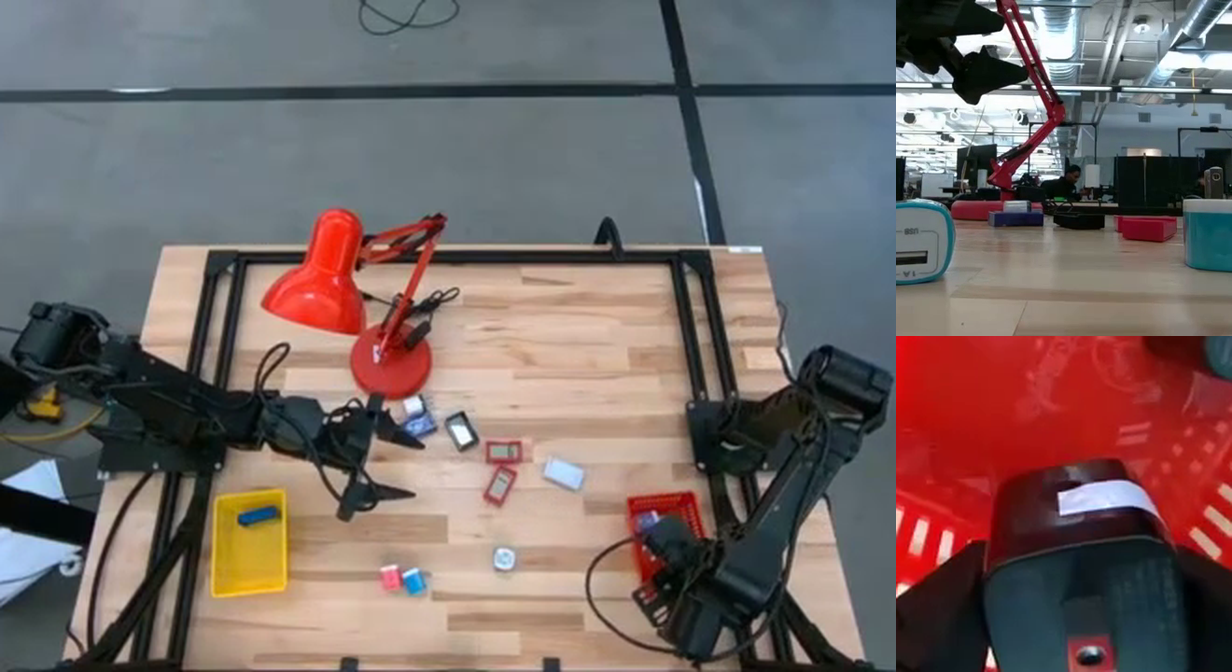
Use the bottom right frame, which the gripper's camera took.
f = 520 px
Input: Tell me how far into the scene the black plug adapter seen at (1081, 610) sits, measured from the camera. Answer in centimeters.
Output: 8 centimeters
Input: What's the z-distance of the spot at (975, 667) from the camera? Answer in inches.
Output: 3 inches
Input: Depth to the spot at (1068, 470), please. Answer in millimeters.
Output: 100 millimeters
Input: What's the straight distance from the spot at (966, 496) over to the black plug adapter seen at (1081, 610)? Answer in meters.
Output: 0.07 meters
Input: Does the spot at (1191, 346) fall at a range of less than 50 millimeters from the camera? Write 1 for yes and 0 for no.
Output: 0
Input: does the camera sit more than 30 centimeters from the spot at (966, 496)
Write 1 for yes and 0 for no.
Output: 0
